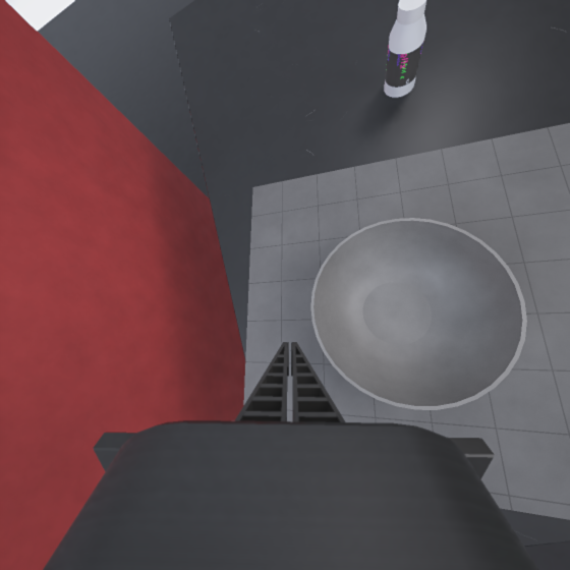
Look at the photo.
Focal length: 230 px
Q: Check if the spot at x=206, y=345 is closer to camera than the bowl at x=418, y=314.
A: Nope
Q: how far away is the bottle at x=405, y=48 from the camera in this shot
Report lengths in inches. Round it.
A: 12 inches
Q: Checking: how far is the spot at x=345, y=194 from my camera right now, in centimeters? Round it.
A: 34 centimeters
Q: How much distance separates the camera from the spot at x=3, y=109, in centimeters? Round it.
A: 44 centimeters
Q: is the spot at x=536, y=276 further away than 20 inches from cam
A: Nope
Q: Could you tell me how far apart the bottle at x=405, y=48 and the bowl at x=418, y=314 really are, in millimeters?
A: 338 millimeters
